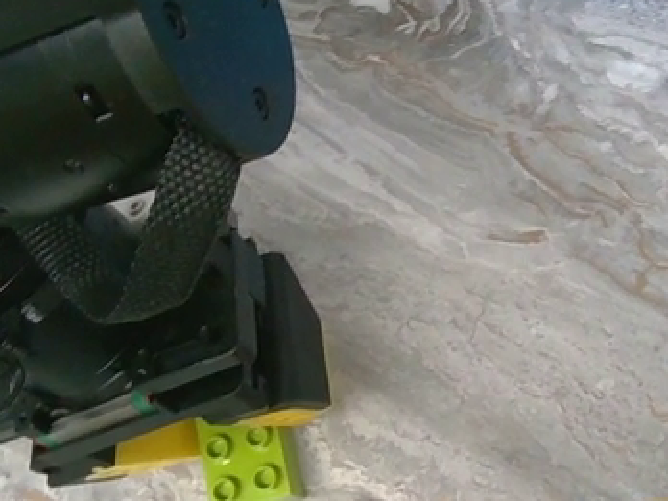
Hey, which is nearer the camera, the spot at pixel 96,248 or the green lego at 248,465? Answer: It looks like the spot at pixel 96,248 is nearer.
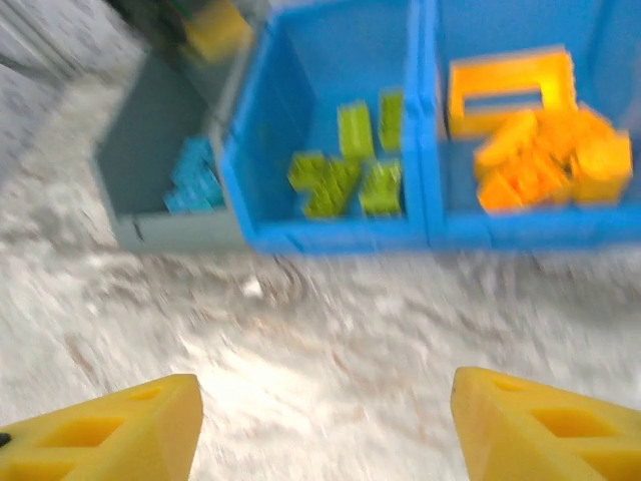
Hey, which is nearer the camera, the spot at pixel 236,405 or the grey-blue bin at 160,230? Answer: It looks like the spot at pixel 236,405 is nearer.
